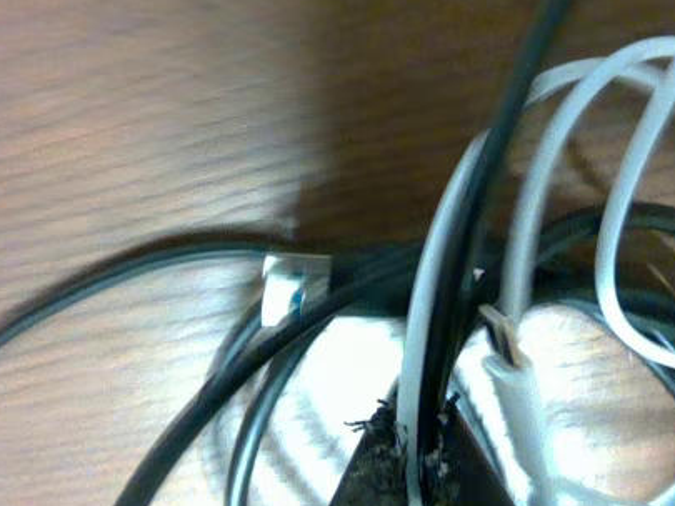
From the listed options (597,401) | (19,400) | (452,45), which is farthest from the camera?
(19,400)

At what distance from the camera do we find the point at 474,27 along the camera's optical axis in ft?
0.33

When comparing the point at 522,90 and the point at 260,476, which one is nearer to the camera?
the point at 522,90

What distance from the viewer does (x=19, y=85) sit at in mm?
117

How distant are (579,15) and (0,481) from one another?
0.597 feet

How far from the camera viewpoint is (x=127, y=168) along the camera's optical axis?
120 millimetres

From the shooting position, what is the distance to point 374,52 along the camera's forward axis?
105 millimetres

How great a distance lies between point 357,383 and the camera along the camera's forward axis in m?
0.13

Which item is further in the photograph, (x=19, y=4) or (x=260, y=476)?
(x=260, y=476)

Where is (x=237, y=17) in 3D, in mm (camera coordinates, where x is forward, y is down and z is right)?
(107, -45, -19)

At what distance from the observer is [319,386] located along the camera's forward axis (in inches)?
5.14

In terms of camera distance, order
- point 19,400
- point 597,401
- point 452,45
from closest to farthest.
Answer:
point 452,45 < point 597,401 < point 19,400

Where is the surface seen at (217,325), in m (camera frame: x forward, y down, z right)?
(0.130, 0.017, -0.027)

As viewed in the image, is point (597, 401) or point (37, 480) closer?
point (597, 401)

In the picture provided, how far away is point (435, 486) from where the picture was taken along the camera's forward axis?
7.0 centimetres

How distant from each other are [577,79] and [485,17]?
0.02 meters

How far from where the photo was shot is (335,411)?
5.20 inches

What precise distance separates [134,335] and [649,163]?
12.1 centimetres

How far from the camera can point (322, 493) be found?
0.461 ft

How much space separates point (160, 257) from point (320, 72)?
5.4cm

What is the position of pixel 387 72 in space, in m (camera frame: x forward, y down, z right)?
(0.106, -0.035, 0.010)

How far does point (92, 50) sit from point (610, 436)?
144 millimetres
